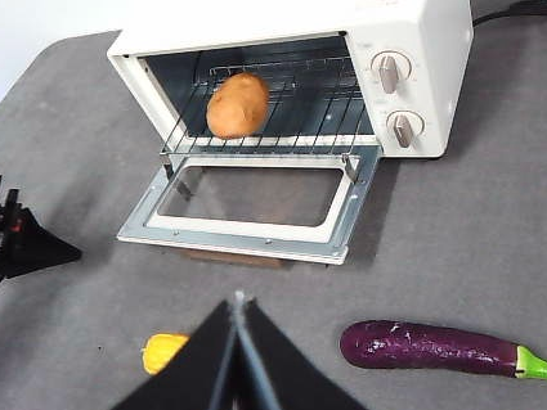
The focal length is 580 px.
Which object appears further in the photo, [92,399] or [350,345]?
[92,399]

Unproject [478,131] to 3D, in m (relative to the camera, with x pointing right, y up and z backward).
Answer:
(0.231, 0.083, -0.672)

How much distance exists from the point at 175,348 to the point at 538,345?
1.063 ft

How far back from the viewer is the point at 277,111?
740 mm

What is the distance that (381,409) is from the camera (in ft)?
1.668

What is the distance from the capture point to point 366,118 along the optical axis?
672 millimetres

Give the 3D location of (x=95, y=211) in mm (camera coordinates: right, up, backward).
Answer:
(-249, -9, -801)

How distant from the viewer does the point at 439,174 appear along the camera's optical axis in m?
0.652

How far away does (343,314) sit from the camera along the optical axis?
57.9cm

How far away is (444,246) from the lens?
591 mm

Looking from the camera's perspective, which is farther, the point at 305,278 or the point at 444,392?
the point at 305,278

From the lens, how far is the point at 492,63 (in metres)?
0.734

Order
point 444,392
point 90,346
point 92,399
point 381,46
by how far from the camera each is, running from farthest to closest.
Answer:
point 90,346, point 92,399, point 381,46, point 444,392

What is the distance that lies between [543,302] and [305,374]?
19.21 inches

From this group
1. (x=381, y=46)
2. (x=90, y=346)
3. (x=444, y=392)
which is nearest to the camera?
(x=444, y=392)

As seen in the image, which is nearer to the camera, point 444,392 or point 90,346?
point 444,392

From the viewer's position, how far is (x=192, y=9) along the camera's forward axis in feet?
2.109

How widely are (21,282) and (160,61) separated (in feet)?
1.140

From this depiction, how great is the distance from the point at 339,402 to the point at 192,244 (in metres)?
0.560

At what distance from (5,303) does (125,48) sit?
370 mm

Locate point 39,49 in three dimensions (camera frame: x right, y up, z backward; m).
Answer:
(-0.498, 0.332, -1.212)

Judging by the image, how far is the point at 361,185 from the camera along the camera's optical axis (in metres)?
0.620

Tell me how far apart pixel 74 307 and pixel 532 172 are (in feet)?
1.771
